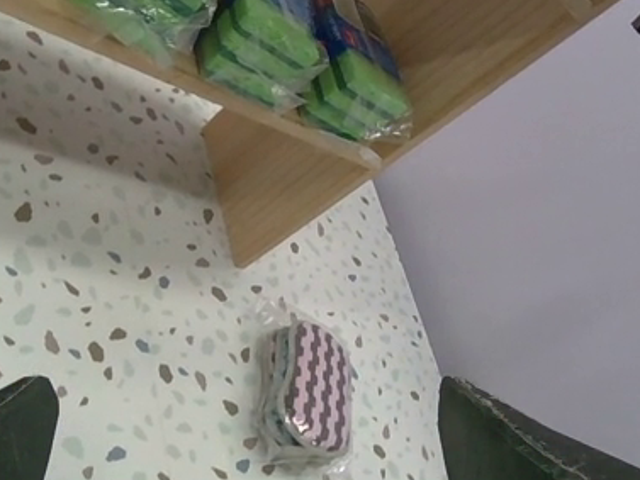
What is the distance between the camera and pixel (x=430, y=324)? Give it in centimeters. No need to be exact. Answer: Approximately 102 cm.
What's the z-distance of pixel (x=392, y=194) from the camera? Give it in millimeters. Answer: That's 1116 mm.
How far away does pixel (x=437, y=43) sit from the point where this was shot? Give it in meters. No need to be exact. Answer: Pixel (x=437, y=43) sits about 0.61 m away.
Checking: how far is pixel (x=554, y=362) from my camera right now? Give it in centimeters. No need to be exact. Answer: Estimated at 89 cm.
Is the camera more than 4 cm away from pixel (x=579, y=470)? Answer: yes
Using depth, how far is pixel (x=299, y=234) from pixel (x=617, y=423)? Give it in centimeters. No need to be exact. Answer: ~46 cm
